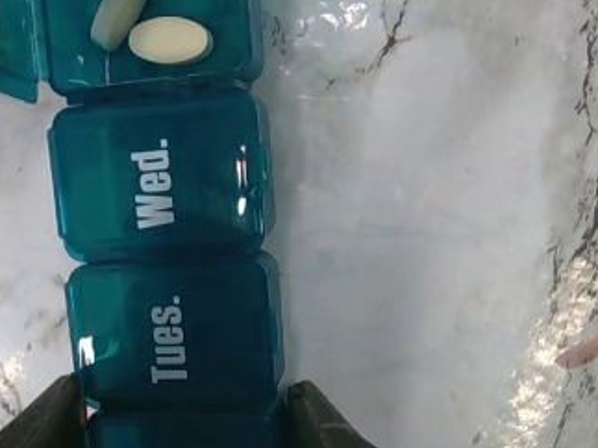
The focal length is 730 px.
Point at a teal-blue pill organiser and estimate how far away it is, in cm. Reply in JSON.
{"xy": [156, 178], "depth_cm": 12.7}
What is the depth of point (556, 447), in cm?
14.5
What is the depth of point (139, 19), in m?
0.130
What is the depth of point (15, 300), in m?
0.165
